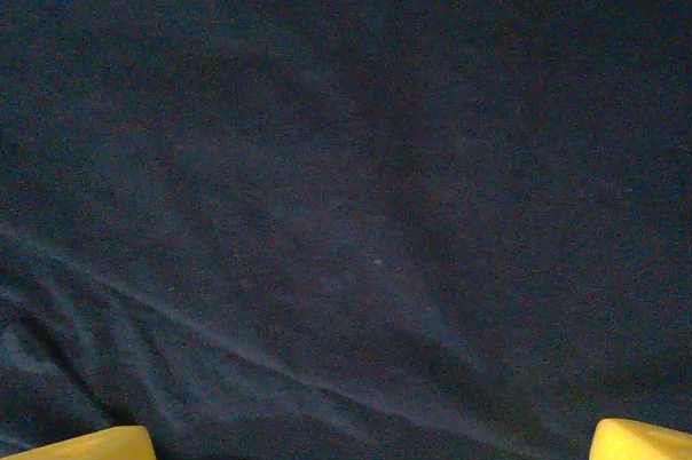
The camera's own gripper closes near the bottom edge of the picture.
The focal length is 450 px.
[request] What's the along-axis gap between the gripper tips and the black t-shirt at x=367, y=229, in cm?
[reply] Approx. 8.7 centimetres.
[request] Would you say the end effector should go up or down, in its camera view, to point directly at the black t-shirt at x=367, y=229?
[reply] Looks like up.
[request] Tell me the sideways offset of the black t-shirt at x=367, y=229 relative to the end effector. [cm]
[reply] For the black t-shirt at x=367, y=229: 0.1 centimetres to the left.
